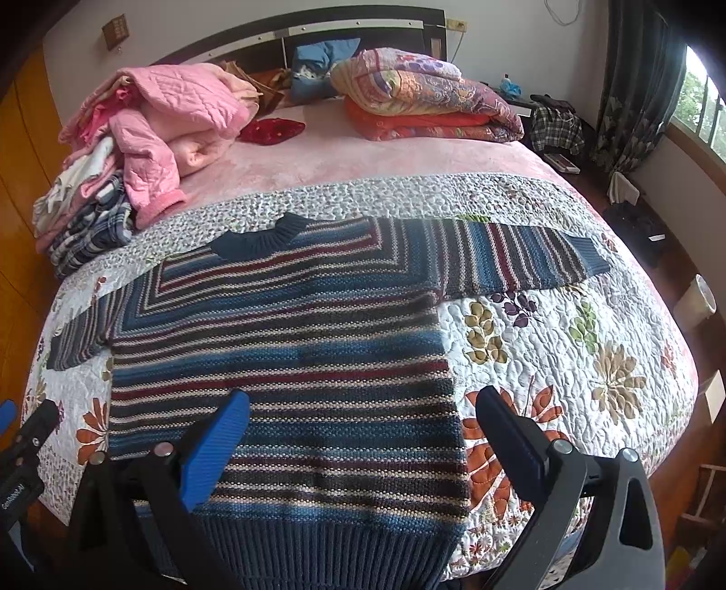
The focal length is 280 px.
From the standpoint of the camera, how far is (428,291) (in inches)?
13.92

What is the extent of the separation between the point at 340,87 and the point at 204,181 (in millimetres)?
617

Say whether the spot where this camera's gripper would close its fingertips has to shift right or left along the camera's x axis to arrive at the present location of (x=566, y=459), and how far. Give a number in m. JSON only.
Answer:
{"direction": "right", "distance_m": 0.060}

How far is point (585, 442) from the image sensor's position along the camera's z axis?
0.756 feet

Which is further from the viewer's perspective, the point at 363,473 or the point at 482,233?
the point at 482,233

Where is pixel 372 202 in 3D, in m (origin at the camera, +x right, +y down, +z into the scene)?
(0.018, -0.208, 0.514)

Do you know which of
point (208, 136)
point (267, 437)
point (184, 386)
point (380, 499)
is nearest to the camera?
point (380, 499)

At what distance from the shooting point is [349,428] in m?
0.28

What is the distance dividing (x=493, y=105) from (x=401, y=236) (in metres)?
0.61

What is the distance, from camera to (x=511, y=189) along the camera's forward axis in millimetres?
523

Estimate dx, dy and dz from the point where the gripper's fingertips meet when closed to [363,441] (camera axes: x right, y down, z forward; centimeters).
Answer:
(-0.1, 10.2, 13.9)

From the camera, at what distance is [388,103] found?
0.60 m

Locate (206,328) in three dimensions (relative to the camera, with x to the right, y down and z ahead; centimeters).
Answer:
(-22.7, 2.9, 35.6)

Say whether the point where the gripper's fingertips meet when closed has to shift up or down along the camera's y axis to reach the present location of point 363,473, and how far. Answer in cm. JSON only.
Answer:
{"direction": "down", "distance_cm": 13.1}

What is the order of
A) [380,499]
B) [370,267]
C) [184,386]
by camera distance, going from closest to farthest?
[380,499] < [184,386] < [370,267]

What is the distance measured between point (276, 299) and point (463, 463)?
32.0 centimetres

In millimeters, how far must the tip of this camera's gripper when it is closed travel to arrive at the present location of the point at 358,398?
178

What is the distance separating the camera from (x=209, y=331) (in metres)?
0.35

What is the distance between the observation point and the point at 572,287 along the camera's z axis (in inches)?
14.72

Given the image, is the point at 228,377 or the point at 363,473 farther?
the point at 228,377

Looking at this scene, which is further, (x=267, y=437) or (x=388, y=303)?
(x=388, y=303)

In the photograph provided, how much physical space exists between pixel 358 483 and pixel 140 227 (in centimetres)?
76.1

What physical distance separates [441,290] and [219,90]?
2.711 ft

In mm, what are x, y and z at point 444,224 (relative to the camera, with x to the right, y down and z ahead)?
(139, -144, 447)

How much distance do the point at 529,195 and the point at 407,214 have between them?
301 millimetres

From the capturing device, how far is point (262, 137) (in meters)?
0.78

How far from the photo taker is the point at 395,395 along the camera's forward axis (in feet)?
0.97
